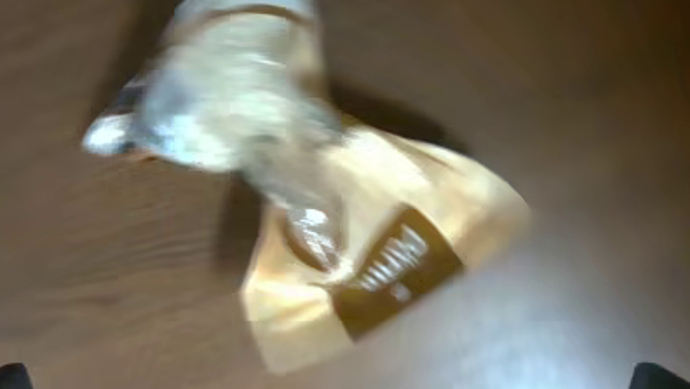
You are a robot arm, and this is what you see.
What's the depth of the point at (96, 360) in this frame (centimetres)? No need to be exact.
32 centimetres
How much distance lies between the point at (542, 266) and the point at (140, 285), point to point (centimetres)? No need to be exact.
23 centimetres
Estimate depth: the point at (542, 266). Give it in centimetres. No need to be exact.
34 centimetres
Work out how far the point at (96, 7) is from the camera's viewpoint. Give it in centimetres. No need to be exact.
29 centimetres
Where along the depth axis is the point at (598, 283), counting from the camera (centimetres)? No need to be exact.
34 centimetres
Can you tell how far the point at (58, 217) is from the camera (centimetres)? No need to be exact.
30 centimetres
